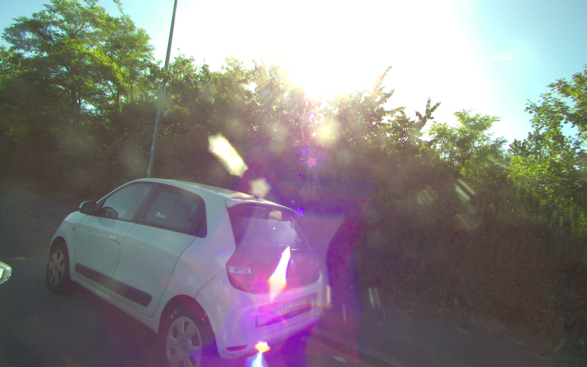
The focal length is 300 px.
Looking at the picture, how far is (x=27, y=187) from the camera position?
46.4 ft

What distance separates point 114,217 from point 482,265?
5151 millimetres

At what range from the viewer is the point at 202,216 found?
104 inches

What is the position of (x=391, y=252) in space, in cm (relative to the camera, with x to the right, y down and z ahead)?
(166, 101, 520)

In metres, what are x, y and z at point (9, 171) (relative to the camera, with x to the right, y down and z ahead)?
(-16.33, -1.11, 17.26)

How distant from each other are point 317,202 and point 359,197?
0.86 m

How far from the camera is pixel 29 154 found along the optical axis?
15.7m

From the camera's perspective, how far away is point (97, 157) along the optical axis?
12221 millimetres

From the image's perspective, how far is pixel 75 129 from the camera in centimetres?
1553

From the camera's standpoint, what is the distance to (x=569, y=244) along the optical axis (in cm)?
405

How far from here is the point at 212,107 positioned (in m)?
9.34

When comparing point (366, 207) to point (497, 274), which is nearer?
point (497, 274)

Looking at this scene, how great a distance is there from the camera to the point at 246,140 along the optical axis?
1054 centimetres

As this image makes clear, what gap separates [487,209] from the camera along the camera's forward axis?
5046 mm

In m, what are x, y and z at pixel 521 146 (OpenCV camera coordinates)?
(39.50, -7.68, 52.63)

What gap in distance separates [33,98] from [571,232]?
1915 centimetres

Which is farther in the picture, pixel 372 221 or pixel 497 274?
pixel 372 221

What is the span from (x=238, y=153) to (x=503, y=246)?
6712mm

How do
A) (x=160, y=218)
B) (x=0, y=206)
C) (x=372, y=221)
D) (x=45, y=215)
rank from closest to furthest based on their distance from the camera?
(x=160, y=218) < (x=372, y=221) < (x=45, y=215) < (x=0, y=206)

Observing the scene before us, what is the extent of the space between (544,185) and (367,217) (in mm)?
3267

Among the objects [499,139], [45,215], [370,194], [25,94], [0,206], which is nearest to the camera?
[370,194]

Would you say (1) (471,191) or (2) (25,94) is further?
(2) (25,94)

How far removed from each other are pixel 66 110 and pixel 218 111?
39.8ft
